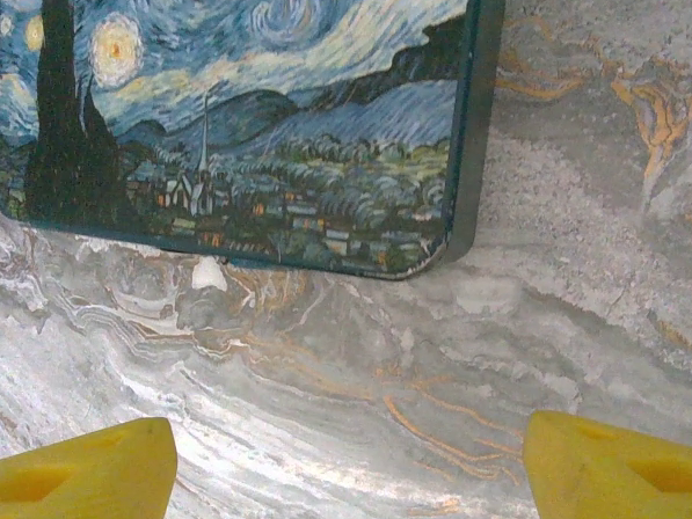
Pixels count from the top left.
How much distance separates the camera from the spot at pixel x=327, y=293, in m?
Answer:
0.202 m
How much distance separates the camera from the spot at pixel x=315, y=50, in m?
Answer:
0.119 m
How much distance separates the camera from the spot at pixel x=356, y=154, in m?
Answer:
0.116 m
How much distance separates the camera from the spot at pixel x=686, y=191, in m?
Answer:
0.152 m
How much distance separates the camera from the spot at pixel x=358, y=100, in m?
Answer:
0.116 m
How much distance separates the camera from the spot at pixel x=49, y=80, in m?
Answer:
0.158 m
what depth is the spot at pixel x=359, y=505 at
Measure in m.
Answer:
0.199 m
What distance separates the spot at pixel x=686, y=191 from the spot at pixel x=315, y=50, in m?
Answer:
0.131 m
